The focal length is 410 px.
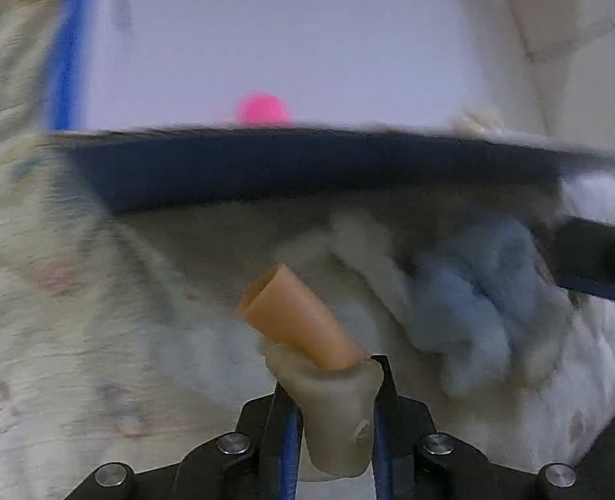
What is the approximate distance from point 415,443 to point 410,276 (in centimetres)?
13.2

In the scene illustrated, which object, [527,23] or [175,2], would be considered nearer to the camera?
[175,2]

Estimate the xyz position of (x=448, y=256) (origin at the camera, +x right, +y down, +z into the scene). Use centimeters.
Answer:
(6.8, 0.3, 18.6)

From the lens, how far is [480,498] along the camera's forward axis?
0.059 m

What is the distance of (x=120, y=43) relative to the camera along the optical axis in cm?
19.2

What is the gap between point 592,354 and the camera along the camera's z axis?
23.3cm

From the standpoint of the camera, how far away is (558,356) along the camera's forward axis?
0.181 meters

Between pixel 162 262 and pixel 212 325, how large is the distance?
0.037 m

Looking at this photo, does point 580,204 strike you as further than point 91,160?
Yes

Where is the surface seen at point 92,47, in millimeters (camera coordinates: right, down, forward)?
(-64, -59, 96)

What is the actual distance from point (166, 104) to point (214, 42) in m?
0.048

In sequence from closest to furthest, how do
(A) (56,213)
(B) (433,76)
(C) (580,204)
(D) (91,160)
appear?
(D) (91,160) → (A) (56,213) → (B) (433,76) → (C) (580,204)

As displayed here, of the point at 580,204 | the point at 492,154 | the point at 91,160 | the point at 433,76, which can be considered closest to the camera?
the point at 91,160

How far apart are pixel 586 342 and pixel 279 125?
26.4 centimetres

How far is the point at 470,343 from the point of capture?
161mm

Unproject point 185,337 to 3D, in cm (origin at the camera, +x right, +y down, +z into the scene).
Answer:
(-5.4, 3.8, 17.1)

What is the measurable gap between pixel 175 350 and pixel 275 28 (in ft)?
0.621

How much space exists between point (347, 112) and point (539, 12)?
0.224 m

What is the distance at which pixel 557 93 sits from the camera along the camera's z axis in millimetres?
274

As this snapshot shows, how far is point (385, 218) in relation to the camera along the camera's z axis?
0.715ft

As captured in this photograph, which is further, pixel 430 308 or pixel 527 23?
pixel 527 23

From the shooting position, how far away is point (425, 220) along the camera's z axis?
224 mm

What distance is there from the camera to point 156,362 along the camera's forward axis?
16.2 centimetres
